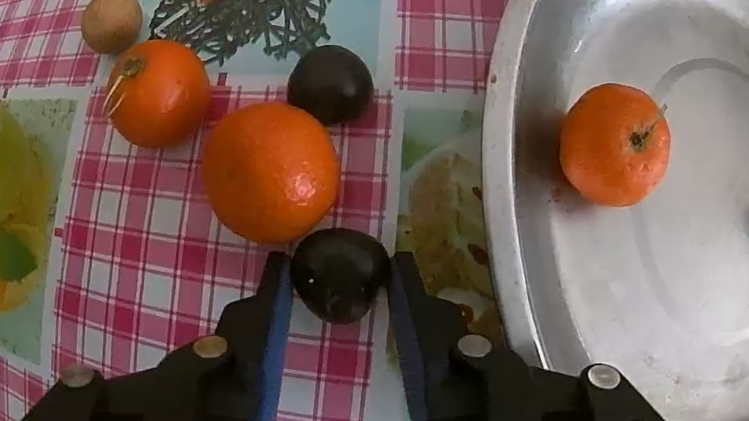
1. How wide does the hand have to open to take the orange at (272,170)?
37 millimetres
2. I want to know how far the orange at (272,170) is from the metal tray at (642,279).
126 millimetres
3. how far away is the orange at (272,170) from the camera in this shot
112 millimetres
4. How much distance separates the camera from the metal tray at (642,279)?
116 millimetres
